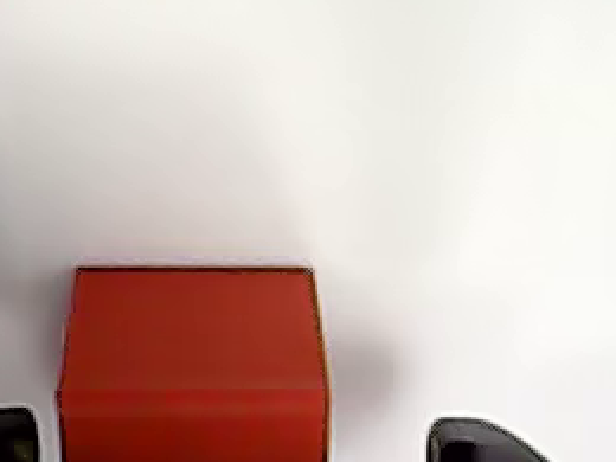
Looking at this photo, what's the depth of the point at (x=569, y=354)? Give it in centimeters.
11.2 centimetres

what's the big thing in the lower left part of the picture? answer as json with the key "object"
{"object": "red block"}

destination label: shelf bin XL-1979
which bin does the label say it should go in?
it should go in shelf bin XL-1979.

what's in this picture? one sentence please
a red block-shaped object sits on a plain white surface, with the dark tips of a gripper showing at the bottom edge.

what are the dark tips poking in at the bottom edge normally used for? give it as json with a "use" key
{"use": "gripping and picking things up"}

